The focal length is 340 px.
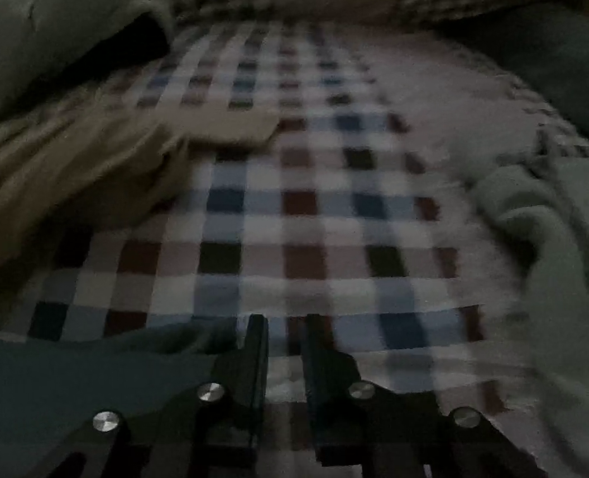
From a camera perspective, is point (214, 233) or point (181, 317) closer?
point (181, 317)

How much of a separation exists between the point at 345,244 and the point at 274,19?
1.732 feet

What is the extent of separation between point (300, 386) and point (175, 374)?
5.8 cm

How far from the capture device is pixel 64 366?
0.402ft

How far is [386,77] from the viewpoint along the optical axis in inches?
14.91

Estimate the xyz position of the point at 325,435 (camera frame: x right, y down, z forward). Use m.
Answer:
(0.007, 0.045, 0.070)

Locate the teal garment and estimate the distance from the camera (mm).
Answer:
(10,385), 106 mm

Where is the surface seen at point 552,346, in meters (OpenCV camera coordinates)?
(0.124, 0.051, 0.124)

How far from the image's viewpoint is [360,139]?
27.9 cm

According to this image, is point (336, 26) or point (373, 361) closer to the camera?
point (373, 361)

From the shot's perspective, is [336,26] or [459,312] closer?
[459,312]

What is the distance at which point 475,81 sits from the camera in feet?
1.426

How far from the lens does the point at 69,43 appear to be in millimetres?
298

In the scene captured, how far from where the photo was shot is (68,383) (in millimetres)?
116

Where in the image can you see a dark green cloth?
[569,62]

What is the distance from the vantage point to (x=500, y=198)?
189 millimetres

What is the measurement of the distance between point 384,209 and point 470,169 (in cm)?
7.6

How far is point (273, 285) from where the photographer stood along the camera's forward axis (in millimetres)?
186

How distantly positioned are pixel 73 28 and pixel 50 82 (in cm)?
9.4

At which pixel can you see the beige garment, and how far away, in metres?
(10,196), 0.139 metres
